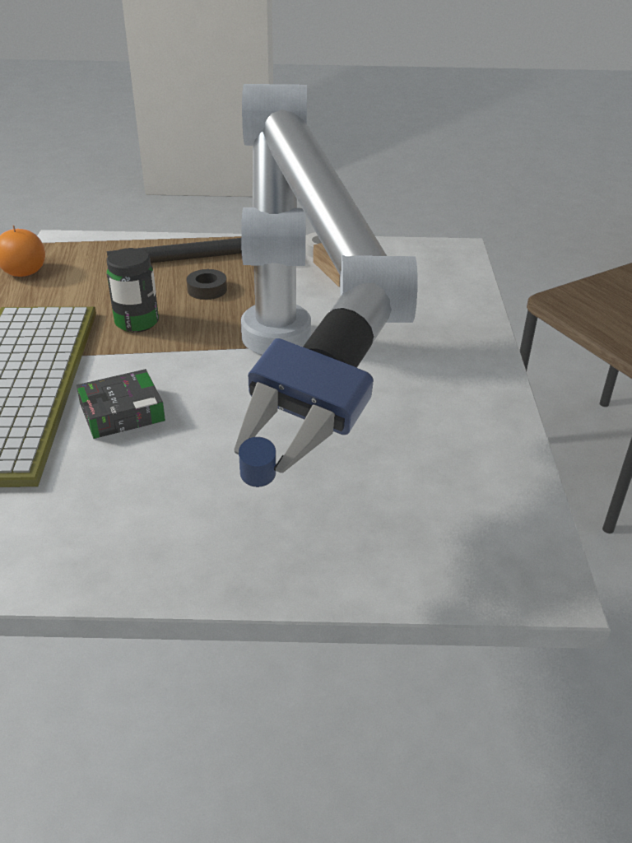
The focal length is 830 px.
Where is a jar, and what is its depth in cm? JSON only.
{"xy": [132, 290], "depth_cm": 107.7}
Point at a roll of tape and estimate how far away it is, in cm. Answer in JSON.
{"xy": [206, 284], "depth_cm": 119.2}
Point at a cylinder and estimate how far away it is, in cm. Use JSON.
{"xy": [257, 462], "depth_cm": 70.8}
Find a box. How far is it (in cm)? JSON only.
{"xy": [120, 403], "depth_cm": 94.9}
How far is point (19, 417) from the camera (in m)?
0.945
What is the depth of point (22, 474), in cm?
87.3
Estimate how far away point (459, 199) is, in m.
3.638
